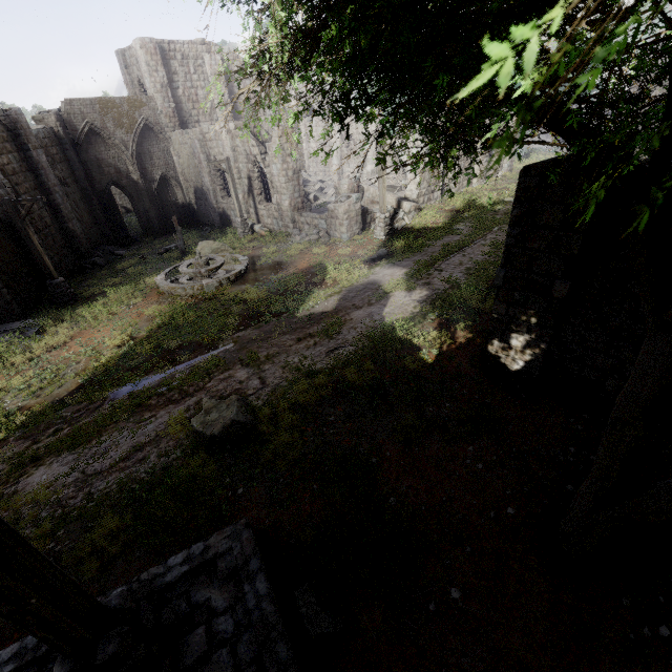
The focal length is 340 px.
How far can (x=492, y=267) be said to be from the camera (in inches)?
526

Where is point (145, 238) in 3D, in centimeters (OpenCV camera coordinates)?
(-1590, -810, 2803)

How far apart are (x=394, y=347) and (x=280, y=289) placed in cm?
625

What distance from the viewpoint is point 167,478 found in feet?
20.5

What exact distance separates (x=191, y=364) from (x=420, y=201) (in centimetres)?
1828

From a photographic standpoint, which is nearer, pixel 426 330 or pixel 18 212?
pixel 426 330

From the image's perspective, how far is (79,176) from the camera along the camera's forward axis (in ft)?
78.6

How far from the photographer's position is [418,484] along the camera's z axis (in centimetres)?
616

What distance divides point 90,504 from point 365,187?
73.4 feet

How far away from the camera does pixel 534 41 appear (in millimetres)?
391

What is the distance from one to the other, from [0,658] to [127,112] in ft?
105

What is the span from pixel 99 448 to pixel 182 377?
257 cm

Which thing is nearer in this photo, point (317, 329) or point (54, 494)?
point (54, 494)

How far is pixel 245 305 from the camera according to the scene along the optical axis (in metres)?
13.1

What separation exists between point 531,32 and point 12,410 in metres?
13.2

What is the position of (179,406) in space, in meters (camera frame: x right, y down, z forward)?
(-4.01, 1.81, 8.59)

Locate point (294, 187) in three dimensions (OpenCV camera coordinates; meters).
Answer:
(-2.50, -8.94, 20.22)

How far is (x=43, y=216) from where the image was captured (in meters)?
19.4

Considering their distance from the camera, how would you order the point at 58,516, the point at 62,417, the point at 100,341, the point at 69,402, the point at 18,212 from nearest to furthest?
the point at 58,516, the point at 62,417, the point at 69,402, the point at 100,341, the point at 18,212

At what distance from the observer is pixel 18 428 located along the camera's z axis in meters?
8.63

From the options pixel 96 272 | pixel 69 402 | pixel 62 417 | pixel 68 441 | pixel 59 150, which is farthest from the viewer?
pixel 59 150

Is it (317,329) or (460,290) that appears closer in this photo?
(317,329)

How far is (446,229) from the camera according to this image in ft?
58.4
